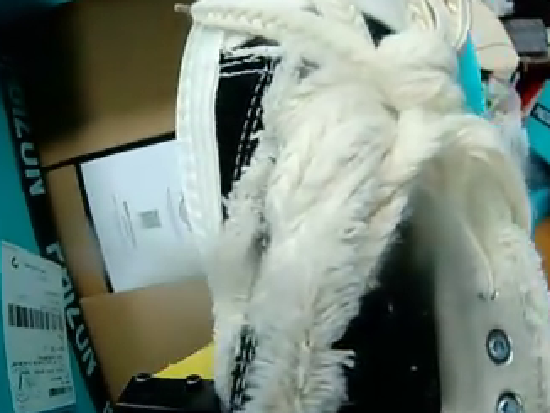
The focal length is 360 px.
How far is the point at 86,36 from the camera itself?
239 mm

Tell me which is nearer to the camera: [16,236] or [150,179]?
[16,236]

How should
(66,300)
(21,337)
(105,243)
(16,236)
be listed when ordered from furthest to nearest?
(105,243) → (66,300) → (16,236) → (21,337)

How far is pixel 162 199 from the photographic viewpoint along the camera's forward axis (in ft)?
0.893

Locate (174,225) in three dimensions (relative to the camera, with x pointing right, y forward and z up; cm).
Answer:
(-8.0, 27.7, -1.5)

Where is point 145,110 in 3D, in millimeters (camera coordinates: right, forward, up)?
(-100, 260, 76)

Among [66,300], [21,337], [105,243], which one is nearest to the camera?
[21,337]

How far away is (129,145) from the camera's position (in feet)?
0.855

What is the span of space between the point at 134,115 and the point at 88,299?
15.9 cm

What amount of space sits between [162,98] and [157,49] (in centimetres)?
4.2

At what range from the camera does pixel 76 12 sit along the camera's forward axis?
233mm

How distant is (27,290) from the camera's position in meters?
0.186

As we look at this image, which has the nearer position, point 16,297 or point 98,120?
point 16,297

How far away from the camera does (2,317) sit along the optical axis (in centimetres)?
15.3

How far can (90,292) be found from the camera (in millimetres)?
266

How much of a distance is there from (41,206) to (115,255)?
0.074m

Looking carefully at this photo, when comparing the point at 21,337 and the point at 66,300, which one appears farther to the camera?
the point at 66,300

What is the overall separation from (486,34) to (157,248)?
48.14 inches

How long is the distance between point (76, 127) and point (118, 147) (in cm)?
4.0

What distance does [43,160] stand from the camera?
0.800 ft

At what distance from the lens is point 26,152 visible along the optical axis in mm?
218

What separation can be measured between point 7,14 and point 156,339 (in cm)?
30.9

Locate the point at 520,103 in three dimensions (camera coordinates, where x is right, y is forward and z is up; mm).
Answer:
(906, 1037, 373)
